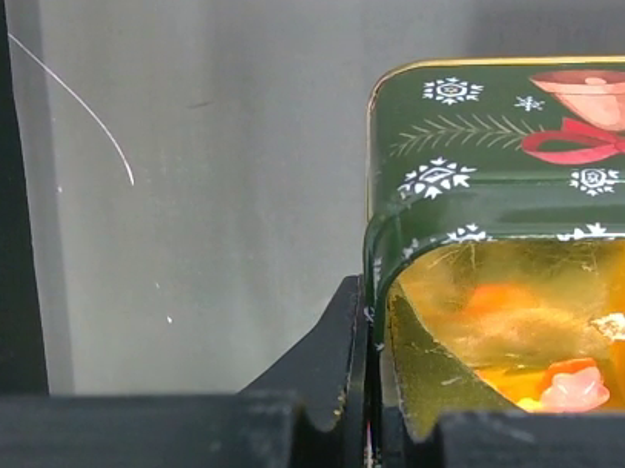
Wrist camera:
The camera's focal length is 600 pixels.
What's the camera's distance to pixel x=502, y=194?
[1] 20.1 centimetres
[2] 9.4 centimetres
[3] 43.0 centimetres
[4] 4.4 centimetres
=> 2
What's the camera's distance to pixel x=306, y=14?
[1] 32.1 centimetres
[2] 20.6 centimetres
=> 2
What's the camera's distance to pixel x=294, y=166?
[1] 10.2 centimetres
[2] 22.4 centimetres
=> 2
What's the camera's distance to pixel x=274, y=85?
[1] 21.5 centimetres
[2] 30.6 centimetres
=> 1
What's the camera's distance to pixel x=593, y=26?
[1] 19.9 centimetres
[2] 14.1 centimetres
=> 1
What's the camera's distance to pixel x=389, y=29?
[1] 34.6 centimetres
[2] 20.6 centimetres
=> 2
